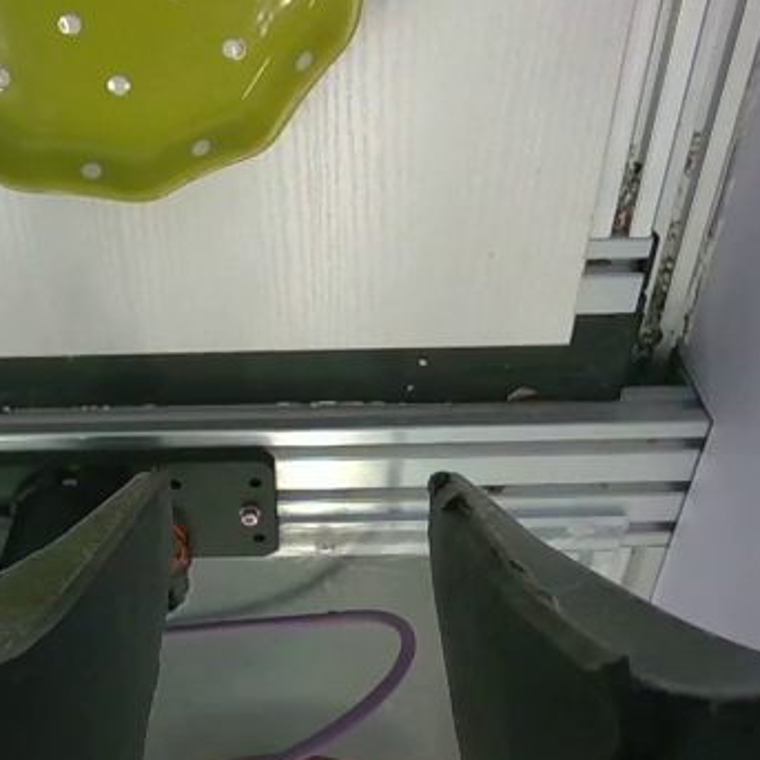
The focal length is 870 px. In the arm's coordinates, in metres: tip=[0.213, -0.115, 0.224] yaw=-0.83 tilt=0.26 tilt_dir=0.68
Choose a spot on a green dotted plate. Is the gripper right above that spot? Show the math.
Green dotted plate: pixel (96, 23)
Going straight down, the gripper lands at: (294, 112)
Error right in the image ≈ -0.068 m
Error up in the image ≈ 0.027 m
Image right, in the arm's axes = (cos(yaw), sin(yaw)) = (cos(-0.83), sin(-0.83)) = (0.675, -0.738)
Image up, in the arm's axes = (-sin(yaw), cos(yaw)) = (0.738, 0.675)
Move = error right × image right + error up × image up = -0.068 × (0.675, -0.738) + 0.027 × (0.738, 0.675) = (-0.026, 0.068) m
Target = tip + move = (0.213, -0.115) + (-0.026, 0.068) = (0.187, -0.047) m
Length of the move = √((-0.026)² + 0.068²) = 0.073 m
Lined up (within 0.02 m)? 0.073 ≥ 0.02, so no
